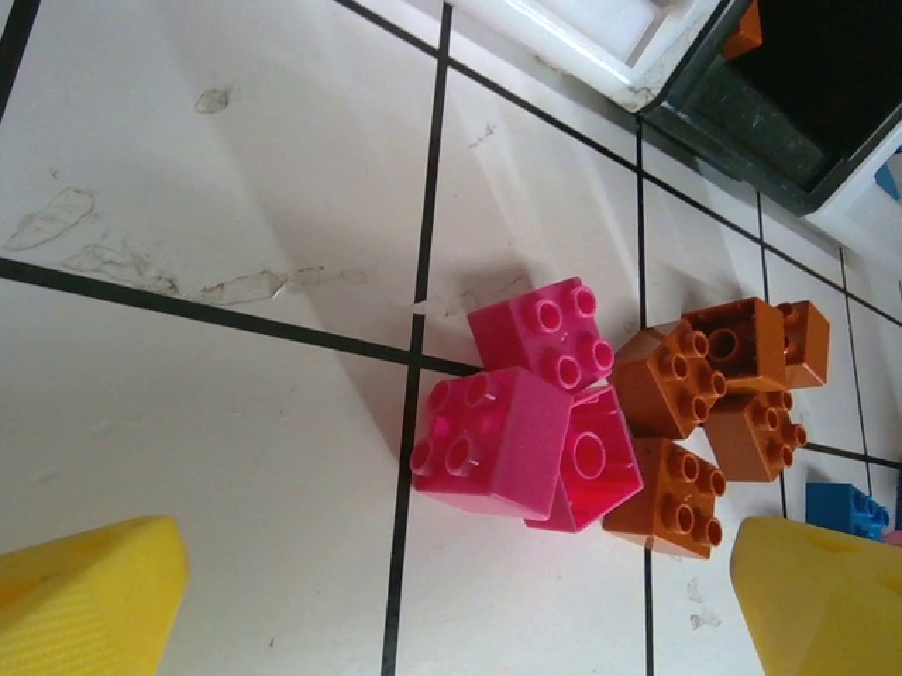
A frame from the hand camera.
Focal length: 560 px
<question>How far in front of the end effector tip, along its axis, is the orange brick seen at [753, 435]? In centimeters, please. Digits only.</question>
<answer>10.5</answer>
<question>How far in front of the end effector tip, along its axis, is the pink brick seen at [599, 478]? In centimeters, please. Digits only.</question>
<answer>5.5</answer>
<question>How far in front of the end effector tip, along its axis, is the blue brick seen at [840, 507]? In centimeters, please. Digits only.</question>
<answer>12.4</answer>
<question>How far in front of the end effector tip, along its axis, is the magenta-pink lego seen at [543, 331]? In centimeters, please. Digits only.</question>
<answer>6.7</answer>
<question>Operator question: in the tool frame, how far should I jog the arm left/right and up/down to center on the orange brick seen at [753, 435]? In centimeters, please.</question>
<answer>right by 11.4 and down by 5.4</answer>
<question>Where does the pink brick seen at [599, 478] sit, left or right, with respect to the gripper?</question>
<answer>right</answer>
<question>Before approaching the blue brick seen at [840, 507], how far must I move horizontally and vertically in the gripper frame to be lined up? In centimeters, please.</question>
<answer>right by 17.7 and down by 10.8</answer>
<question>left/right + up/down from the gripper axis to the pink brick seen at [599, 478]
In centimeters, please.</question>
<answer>right by 4.1 and down by 3.2</answer>
